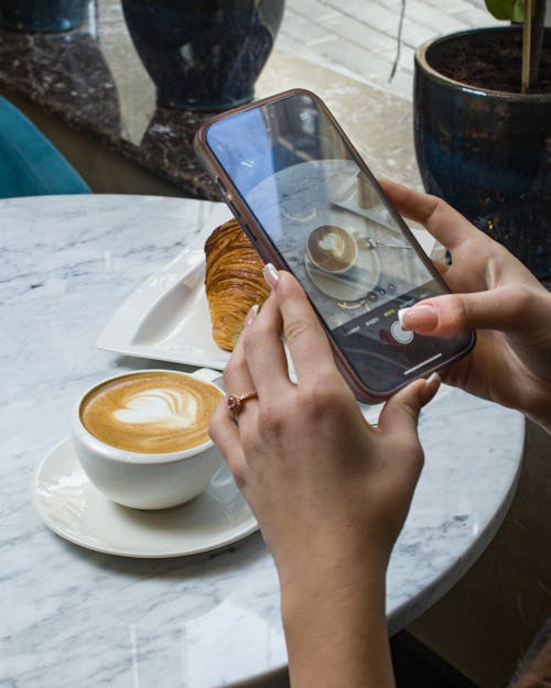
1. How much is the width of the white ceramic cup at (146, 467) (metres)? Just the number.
0.090
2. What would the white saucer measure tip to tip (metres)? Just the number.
0.148
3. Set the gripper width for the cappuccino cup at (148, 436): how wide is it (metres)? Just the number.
0.103
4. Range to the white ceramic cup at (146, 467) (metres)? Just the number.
0.997
